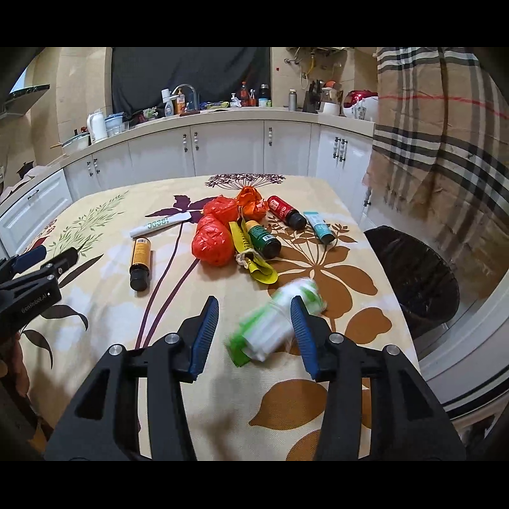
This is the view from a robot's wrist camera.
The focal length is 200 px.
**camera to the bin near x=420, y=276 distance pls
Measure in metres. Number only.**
0.367

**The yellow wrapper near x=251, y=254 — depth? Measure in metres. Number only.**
0.194

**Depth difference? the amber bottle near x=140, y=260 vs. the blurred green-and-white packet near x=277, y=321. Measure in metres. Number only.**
0.062

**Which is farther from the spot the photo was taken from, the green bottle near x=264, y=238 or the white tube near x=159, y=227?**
white tube

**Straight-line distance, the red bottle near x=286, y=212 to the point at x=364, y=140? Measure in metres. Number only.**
0.677

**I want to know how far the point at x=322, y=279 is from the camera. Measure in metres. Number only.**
0.189

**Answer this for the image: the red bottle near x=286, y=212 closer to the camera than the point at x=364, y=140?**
yes

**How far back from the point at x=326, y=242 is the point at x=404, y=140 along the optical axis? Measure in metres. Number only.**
0.143

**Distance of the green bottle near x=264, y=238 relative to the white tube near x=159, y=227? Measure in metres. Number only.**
0.157

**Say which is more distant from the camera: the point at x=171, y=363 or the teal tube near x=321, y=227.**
teal tube near x=321, y=227

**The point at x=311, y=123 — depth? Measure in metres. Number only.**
0.979

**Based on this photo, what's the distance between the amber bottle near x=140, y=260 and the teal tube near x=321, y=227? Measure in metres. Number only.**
0.213

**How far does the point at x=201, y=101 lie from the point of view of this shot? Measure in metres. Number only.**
1.266

